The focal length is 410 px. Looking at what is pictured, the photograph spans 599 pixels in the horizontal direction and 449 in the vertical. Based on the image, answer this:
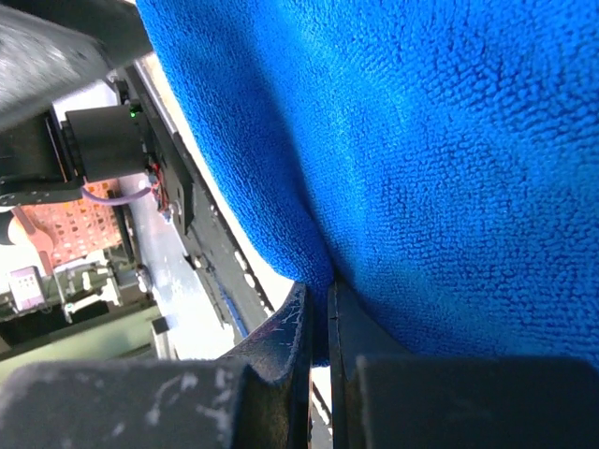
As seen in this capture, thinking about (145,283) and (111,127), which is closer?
(111,127)

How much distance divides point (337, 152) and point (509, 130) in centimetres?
5.6

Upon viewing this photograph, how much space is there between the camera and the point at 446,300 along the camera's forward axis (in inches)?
3.54

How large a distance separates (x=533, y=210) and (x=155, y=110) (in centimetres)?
35.8

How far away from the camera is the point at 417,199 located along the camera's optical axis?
0.090 meters

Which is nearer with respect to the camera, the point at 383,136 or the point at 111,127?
the point at 383,136

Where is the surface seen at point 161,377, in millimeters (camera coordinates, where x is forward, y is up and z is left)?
(34, -12, 11)

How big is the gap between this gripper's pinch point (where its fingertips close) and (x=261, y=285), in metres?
0.116

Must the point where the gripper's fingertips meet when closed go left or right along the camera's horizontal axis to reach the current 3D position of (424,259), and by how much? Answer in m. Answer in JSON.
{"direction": "right", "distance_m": 0.019}

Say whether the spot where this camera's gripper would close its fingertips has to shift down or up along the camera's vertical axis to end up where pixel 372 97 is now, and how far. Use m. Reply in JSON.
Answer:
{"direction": "up", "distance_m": 0.052}

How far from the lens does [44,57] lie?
0.150 meters

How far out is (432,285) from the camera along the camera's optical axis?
93 mm

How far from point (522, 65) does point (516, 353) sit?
0.174 ft

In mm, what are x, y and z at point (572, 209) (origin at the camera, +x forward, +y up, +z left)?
(60, 2, -44)

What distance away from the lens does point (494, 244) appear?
0.075 metres

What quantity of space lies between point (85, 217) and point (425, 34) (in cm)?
86.5

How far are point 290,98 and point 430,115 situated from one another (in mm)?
60

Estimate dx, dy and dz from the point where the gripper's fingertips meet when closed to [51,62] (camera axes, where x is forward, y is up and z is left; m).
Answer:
(0.002, 0.079, 0.098)

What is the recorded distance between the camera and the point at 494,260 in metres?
0.076

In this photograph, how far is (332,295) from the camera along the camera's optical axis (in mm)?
119

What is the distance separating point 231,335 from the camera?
0.339 meters

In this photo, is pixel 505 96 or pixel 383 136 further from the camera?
pixel 383 136

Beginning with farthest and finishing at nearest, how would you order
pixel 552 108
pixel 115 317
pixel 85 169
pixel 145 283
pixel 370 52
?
1. pixel 115 317
2. pixel 145 283
3. pixel 85 169
4. pixel 370 52
5. pixel 552 108

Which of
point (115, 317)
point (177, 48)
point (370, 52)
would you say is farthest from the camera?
point (115, 317)

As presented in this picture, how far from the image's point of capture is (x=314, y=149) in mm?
126

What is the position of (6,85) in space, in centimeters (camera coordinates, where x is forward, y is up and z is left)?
(15.4, 5.0, 10.4)

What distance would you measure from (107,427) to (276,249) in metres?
0.100
